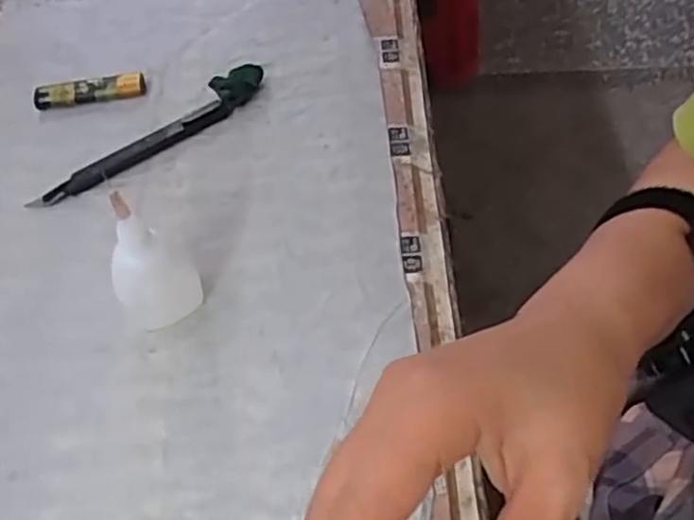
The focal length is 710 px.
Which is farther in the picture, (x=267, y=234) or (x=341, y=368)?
(x=267, y=234)

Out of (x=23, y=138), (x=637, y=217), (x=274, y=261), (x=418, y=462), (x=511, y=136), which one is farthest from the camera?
(x=511, y=136)

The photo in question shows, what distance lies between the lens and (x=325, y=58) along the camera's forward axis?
21.20 inches

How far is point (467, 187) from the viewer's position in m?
1.34

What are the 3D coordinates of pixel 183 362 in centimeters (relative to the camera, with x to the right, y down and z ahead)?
(-9.2, 5.8, 40.0)

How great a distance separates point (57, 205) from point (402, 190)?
230mm

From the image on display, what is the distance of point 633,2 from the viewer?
164.1 cm

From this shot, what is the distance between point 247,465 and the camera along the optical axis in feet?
1.19

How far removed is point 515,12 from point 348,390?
4.620 feet

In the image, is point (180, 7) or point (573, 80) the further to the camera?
point (573, 80)

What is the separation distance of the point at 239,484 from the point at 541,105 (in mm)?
1283

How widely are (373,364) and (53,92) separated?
0.32m

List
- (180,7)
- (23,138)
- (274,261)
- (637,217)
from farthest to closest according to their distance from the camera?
(180,7) → (23,138) → (274,261) → (637,217)

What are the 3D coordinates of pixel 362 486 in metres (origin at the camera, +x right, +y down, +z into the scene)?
(0.004, 0.057, 0.178)

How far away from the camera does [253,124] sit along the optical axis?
502 millimetres

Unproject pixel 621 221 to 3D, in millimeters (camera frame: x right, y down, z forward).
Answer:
(118, -16, 303)

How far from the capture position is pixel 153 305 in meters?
0.41

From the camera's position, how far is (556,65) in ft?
5.06

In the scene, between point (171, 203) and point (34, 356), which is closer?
point (34, 356)

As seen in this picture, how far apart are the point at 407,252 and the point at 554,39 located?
4.275 ft

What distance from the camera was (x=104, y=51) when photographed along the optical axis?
0.57 meters

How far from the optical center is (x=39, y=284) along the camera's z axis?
17.34 inches

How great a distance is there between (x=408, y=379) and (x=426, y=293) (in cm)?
22.7
